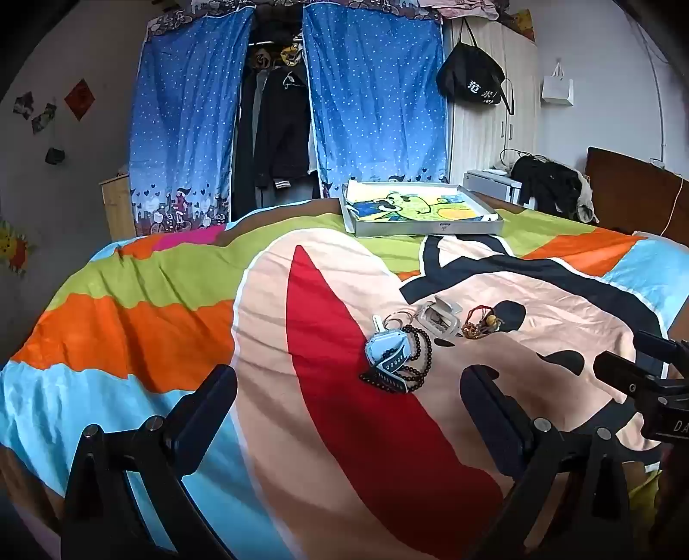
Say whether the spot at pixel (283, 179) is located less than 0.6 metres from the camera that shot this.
No

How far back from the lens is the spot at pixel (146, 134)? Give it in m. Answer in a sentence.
Measured from the camera, the spot at pixel (146, 134) is 0.843 metres away.

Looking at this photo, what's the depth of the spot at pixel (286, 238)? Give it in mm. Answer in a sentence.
The spot at pixel (286, 238) sits 483 millimetres from the camera.

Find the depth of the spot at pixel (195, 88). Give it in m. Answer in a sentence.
The distance between the lens and the spot at pixel (195, 88) is 0.785 metres.

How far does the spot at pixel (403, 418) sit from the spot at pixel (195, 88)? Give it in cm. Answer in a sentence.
The segment joining the spot at pixel (195, 88) and the spot at pixel (403, 418) has a length of 139.0 centimetres.

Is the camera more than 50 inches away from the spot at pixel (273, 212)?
No

